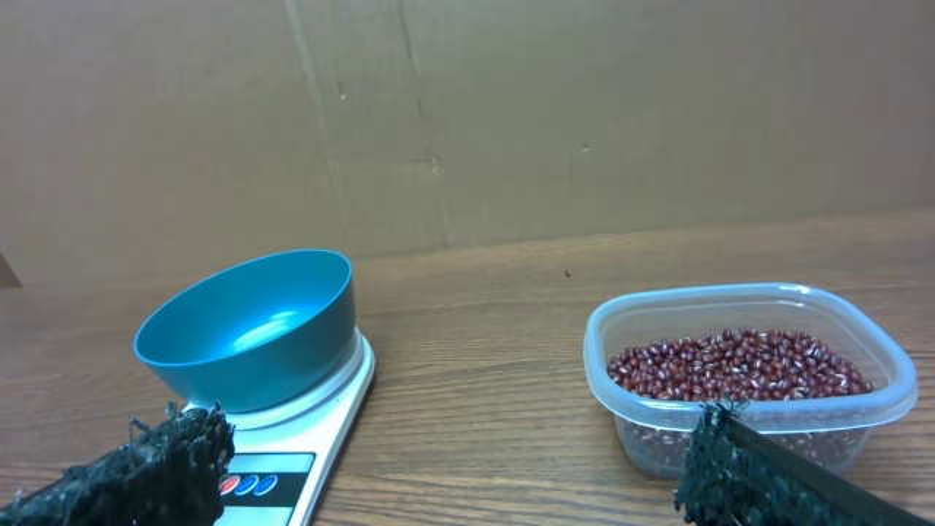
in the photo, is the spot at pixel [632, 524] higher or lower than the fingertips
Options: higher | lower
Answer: lower
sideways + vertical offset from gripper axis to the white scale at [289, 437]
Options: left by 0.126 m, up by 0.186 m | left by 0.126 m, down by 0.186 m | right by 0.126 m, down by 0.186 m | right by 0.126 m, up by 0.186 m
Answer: left by 0.126 m, down by 0.186 m
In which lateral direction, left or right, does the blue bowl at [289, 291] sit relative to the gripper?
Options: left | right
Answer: left
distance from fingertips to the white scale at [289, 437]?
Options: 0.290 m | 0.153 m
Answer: 0.290 m
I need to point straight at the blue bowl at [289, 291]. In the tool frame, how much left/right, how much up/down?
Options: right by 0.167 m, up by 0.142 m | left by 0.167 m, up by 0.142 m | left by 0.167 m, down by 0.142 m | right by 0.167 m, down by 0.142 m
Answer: left by 0.167 m, down by 0.142 m
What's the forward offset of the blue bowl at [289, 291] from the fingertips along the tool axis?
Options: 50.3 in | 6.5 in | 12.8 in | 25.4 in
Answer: 12.8 in
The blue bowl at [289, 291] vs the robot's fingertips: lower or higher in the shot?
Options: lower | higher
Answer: higher
